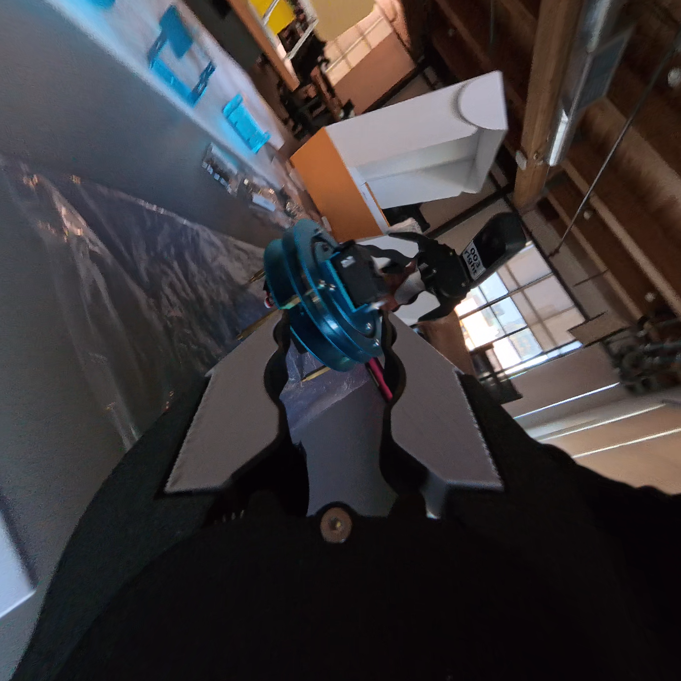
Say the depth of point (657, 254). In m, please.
3.579
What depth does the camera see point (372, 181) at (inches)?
32.0
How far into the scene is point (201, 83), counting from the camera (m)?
0.289
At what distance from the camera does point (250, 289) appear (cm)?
24.6
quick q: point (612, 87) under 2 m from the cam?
Nope
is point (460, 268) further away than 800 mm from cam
Nope
